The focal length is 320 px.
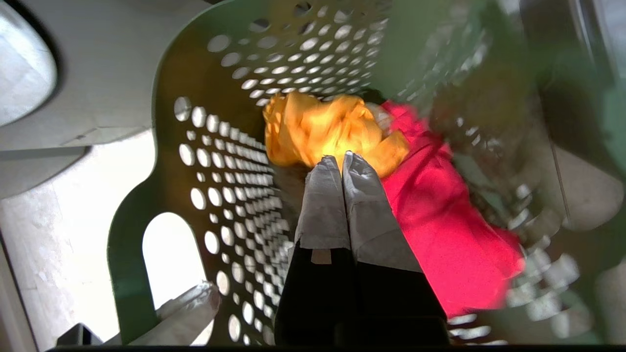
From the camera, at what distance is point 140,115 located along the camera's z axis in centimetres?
66.8

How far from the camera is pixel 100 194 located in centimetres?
93.6

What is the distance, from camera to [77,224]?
1.005 metres

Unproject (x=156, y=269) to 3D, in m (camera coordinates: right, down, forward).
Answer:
(-0.432, 0.256, 0.865)

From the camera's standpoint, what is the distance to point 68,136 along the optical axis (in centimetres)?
62.5

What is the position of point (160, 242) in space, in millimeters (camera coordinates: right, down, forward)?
(-414, 180, 854)

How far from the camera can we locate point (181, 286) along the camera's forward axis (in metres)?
0.835

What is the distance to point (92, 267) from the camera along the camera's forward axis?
1005mm

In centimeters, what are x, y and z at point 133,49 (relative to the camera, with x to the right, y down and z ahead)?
(-23.1, -16.4, 40.5)

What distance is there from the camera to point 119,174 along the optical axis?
2.924ft

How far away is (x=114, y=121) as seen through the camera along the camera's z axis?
0.649 m

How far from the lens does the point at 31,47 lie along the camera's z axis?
318mm
